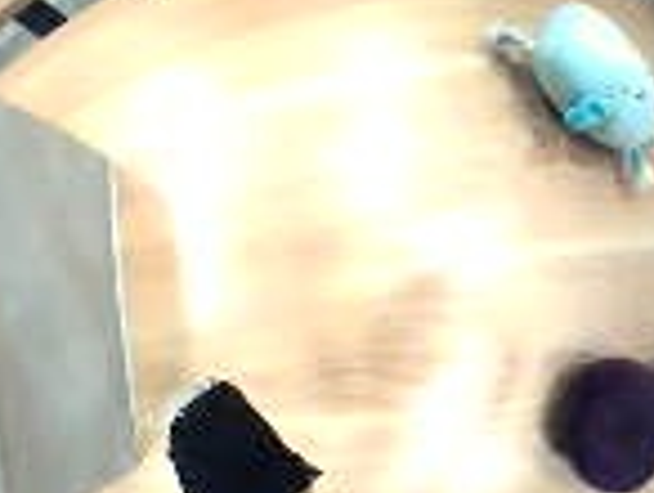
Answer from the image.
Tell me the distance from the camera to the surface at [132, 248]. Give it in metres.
0.278 m from the camera.
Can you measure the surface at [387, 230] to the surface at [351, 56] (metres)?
Just about 0.156 m.
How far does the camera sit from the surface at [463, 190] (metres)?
It's 0.269 m away.
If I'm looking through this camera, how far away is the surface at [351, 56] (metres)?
The surface at [351, 56] sits about 0.297 m away.
